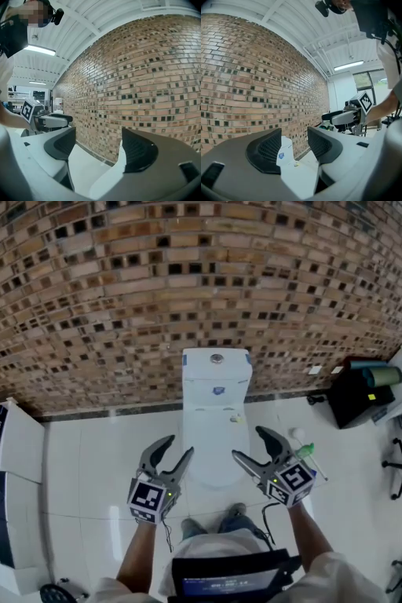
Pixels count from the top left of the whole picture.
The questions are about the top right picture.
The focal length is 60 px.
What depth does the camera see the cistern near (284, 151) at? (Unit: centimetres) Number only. 48.4
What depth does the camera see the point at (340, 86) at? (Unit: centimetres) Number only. 272.3
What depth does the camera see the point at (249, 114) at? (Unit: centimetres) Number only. 44.6
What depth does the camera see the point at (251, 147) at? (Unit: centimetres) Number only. 3.7
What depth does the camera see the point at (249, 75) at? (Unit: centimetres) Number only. 45.8
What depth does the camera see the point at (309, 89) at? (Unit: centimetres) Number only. 142.2
